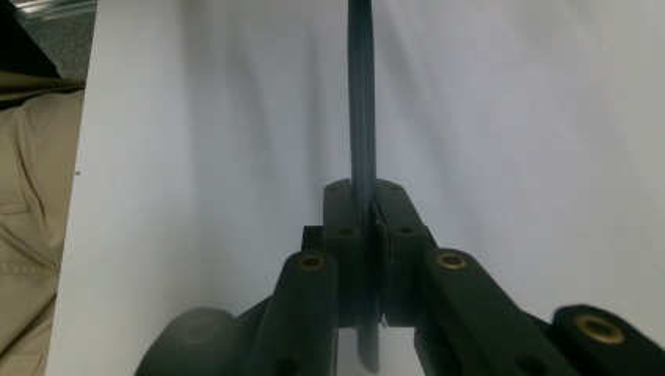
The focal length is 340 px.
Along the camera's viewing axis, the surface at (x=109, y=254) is six inches out.
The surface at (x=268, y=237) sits six inches from the camera.
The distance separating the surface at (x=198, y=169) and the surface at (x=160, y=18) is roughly four inches.
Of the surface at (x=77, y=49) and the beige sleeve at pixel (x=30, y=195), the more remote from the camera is the surface at (x=77, y=49).
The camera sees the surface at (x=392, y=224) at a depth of three inches.
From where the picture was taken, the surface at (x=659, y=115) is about seven inches away.
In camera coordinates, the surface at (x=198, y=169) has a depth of seven inches.
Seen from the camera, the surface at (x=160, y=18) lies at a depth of eight inches.
